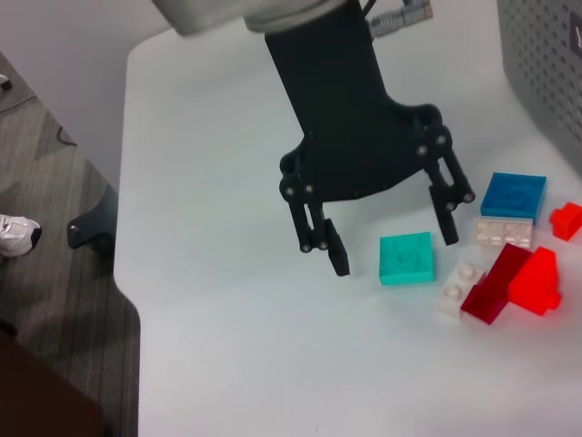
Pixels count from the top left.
Input: Would a 7.9 centimetres slot accommodate the teal block at (x=406, y=259) widthwise?
Output: Yes.
Input: How far does the blue block at (x=514, y=194) lie from the point of view of this shot (cm)? Round it. Leave out the unit.
Output: 34
